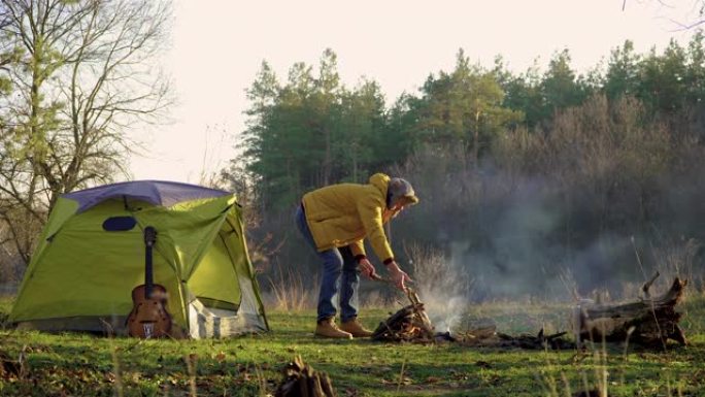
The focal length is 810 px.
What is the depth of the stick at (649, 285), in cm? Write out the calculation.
Opposite edges: (656, 270), (645, 299)
Real size ≈ 29.3 cm
Size in pixels = sqrt((656 - 645)^2 + (299 - 270)^2) = 31 px
Depth = focal length * real size / size in pixels = 810 * 29.3 / 31 = 765.6 cm
